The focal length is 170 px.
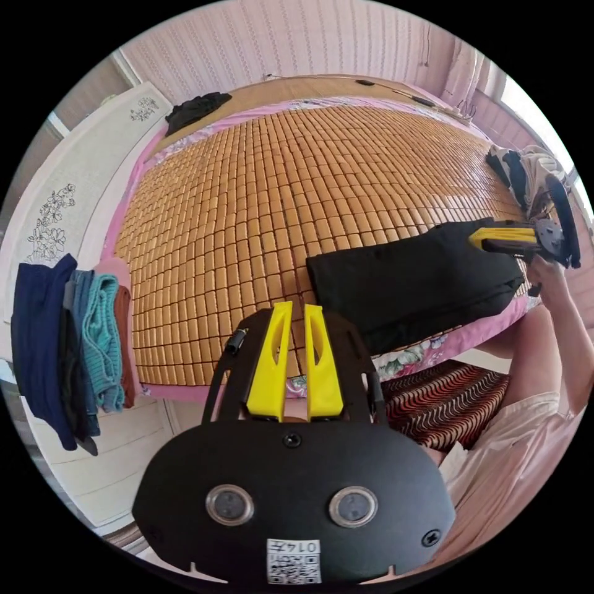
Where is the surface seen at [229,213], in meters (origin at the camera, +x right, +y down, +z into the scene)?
(-0.138, -0.175, 0.299)

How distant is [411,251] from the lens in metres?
0.234

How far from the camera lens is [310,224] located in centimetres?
26.8

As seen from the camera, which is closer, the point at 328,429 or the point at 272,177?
the point at 328,429

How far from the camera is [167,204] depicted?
13.34 inches

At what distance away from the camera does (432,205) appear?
25.7 centimetres

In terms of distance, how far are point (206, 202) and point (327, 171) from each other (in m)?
0.266

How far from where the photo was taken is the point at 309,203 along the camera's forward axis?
0.279 m

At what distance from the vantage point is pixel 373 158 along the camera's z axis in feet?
0.975

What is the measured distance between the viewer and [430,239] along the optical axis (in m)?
0.235

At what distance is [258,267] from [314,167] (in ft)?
0.813

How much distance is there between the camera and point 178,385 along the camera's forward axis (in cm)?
25.0

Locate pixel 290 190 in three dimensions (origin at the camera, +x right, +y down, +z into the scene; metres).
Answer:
(-0.018, -0.218, 0.295)

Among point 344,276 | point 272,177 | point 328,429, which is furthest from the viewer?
point 272,177

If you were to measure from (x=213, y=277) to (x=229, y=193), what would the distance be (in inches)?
7.54

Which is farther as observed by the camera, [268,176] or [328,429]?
[268,176]

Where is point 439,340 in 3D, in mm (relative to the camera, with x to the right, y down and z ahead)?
(221, 58, 220)

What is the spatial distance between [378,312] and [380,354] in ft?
0.195

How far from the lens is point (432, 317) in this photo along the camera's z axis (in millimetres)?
215

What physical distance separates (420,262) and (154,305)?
49.1cm

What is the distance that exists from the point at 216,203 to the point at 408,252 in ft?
1.242

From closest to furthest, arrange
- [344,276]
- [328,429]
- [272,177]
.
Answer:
[328,429] < [344,276] < [272,177]
